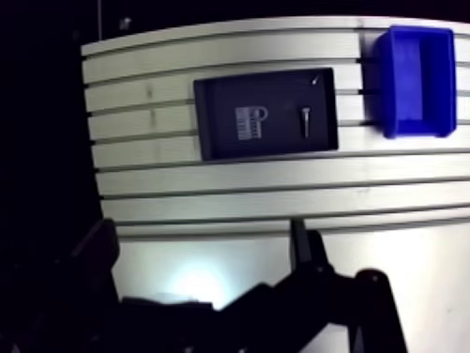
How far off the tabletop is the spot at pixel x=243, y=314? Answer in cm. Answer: 48.1
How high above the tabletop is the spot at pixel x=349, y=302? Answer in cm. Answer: 45.7
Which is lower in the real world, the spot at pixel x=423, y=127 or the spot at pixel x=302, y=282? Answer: spot at pixel x=423, y=127
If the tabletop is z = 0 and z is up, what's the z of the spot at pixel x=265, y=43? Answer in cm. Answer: 0.0
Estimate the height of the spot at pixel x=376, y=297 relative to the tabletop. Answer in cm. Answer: 46.8
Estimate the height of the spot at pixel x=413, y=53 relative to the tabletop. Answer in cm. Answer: 0.0
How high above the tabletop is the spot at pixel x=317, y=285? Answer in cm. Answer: 46.1
